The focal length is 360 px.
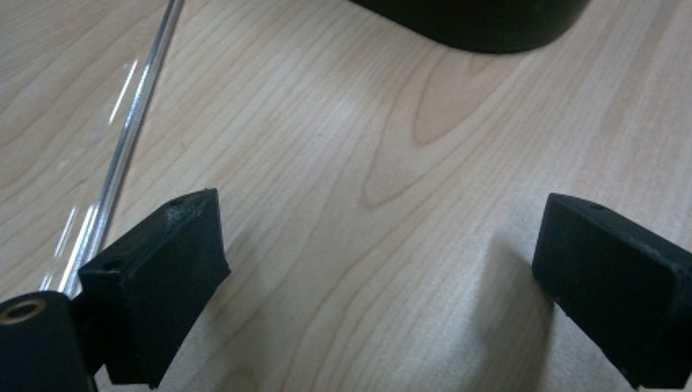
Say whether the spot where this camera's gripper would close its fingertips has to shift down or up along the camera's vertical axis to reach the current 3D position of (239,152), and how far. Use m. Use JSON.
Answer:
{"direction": "up", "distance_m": 0.021}

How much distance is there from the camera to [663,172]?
0.111 m

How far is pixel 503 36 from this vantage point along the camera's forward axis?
0.125 meters

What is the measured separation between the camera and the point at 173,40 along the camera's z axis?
13.6cm

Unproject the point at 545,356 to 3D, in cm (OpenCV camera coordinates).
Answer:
(5.0, 4.0, 8.8)

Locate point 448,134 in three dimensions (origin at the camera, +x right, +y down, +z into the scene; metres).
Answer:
(0.034, -0.020, 0.117)

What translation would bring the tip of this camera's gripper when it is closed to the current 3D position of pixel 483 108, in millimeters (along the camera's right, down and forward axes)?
(38, -38, 8)

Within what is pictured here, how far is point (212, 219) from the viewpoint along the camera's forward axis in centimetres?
8.3

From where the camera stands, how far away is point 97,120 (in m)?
0.119

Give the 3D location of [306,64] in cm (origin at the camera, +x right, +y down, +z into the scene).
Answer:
(-1.5, -4.9, 13.1)

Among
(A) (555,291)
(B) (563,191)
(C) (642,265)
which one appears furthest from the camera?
(B) (563,191)

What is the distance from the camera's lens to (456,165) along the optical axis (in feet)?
0.367

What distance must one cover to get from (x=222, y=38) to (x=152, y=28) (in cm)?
2.9

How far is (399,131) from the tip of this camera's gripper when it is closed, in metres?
0.030

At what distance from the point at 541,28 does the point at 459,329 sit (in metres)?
0.107

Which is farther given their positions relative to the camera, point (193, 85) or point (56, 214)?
point (193, 85)

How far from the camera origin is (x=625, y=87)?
12.6 cm

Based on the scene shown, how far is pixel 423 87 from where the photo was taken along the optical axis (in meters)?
0.126

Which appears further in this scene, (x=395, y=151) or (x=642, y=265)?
(x=395, y=151)

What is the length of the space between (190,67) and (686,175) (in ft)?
0.560

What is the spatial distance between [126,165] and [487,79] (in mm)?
126

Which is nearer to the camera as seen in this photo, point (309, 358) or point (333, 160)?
point (309, 358)

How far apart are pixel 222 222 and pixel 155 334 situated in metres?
0.043

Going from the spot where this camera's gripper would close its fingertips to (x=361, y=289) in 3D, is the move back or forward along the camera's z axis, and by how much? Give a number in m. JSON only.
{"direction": "back", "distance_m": 0.019}

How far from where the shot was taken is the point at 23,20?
140 millimetres

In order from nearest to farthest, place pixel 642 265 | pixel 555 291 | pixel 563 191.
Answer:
pixel 642 265 → pixel 555 291 → pixel 563 191

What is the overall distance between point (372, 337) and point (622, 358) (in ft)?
0.168
